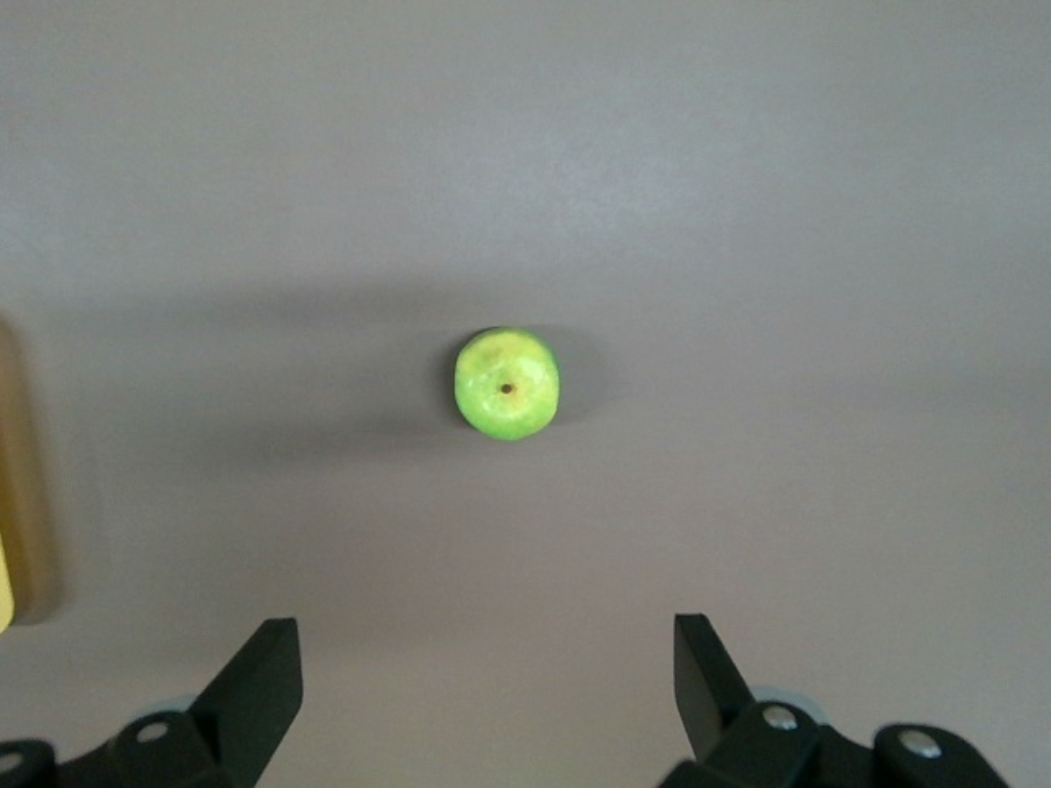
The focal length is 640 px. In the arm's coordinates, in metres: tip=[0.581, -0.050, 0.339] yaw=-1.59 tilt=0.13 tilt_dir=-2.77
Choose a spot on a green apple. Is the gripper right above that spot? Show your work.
Green apple: at (504, 368)
Spot straight below the gripper: (488, 389)
Error right in the image ≈ 0.013 m
Error up in the image ≈ 0.013 m
Image right, in the arm's axes = (cos(yaw), sin(yaw)) = (cos(-1.59), sin(-1.59)) = (-0.019, -1.000)
Image up, in the arm's axes = (-sin(yaw), cos(yaw)) = (1.000, -0.019)
Move = error right × image right + error up × image up = 0.013 × (-0.019, -1.000) + 0.013 × (1.000, -0.019) = (0.013, -0.013) m
New position = tip + move = (0.581, -0.050) + (0.013, -0.013) = (0.594, -0.063) m
Length of the move = √(0.013² + (-0.013)²) = 0.018 m
Lined up (within 0.02 m)? 0.018 < 0.02, so yes
